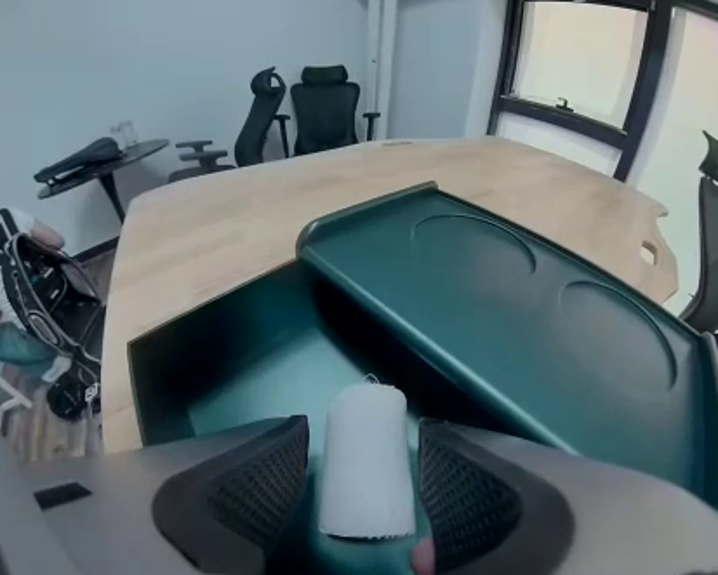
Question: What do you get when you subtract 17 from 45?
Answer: Subtracting 17 from 45 gives 28.

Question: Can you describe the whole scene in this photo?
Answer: A gripper with dark textured pads is at a white roll-shaped object over an open green box on a light wooden table. The box's lid sits askew to one side. Black office chairs, a small dark round table and dark-framed windows are visible around the room.

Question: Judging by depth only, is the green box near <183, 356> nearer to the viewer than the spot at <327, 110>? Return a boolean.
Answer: True

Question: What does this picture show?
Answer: It shows a gripper's view of a white cylindrical item at an open green container on a wooden table in an office-like room.

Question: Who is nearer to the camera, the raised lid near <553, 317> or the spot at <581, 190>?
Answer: The raised lid near <553, 317>

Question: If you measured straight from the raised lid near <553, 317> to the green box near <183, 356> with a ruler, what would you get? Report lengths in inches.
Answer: Roughly 7.7 inches

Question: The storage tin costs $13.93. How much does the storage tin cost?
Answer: $13.93

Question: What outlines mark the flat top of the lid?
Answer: Two curved, circular outlines

